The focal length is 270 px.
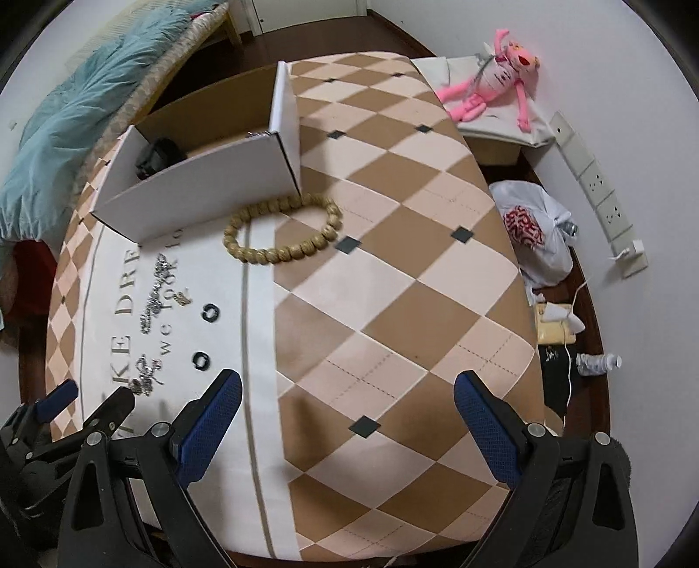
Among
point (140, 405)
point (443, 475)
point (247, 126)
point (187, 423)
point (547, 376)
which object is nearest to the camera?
point (187, 423)

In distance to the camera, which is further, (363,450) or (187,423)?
(363,450)

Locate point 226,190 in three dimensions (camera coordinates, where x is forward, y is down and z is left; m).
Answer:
(0.171, -0.078, 0.087)

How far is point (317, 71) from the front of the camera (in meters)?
0.262

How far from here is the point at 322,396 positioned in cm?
15.8

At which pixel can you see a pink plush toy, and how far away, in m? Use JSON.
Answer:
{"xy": [494, 88], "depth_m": 0.487}

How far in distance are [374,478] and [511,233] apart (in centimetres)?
55.3

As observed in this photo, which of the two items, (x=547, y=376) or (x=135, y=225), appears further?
(x=547, y=376)

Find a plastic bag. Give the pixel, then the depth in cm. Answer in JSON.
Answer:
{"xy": [533, 232], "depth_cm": 45.1}

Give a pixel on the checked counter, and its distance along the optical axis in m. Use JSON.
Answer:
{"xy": [393, 284], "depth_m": 0.173}

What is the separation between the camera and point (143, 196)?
0.148 m

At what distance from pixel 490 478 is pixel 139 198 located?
32.0 centimetres

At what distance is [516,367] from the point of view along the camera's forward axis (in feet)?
0.490

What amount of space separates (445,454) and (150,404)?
222 mm

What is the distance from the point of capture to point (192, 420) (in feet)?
0.235

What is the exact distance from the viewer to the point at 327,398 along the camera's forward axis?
157mm

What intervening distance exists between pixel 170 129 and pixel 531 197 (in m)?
0.712

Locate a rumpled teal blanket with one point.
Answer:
(83, 114)

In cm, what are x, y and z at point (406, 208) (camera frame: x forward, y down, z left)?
(18.8, -6.5, -4.4)

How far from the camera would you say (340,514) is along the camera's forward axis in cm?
13.4

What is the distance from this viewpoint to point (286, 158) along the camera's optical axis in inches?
6.10
